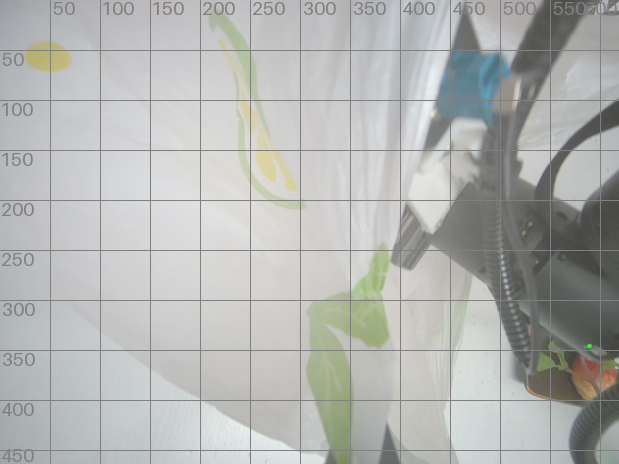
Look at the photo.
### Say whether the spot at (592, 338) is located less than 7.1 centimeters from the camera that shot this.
no

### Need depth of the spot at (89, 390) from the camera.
I'd estimate 18.7 centimeters.

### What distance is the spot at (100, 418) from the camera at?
The camera is 18.7 centimeters from the spot at (100, 418).

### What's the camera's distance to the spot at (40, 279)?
Its depth is about 18.5 centimeters.

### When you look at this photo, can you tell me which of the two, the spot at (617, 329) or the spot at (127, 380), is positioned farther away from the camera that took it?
The spot at (127, 380) is further away.

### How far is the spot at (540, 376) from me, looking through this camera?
I'd say 28.9 centimeters.

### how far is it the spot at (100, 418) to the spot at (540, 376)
It's about 44.0 centimeters.

